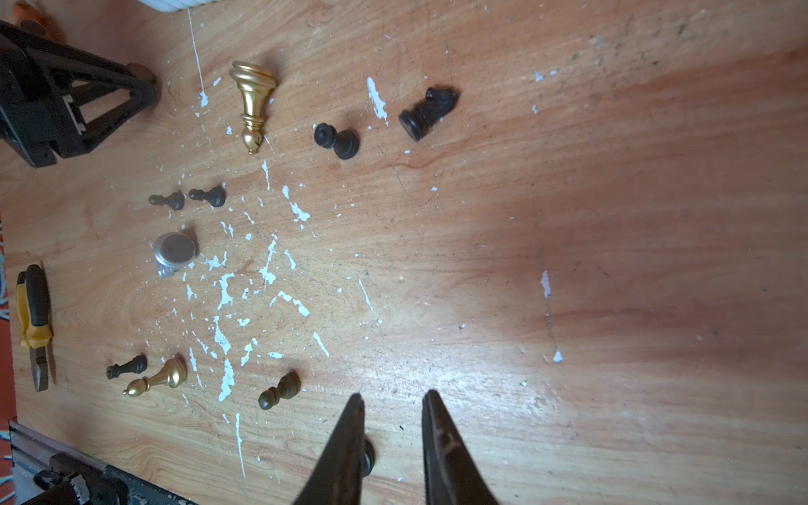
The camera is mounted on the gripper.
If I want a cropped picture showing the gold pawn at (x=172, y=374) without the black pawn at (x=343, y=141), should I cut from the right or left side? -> right
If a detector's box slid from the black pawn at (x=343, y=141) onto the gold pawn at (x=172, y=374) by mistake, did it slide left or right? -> left
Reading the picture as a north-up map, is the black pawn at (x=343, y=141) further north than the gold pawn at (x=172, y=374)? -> yes
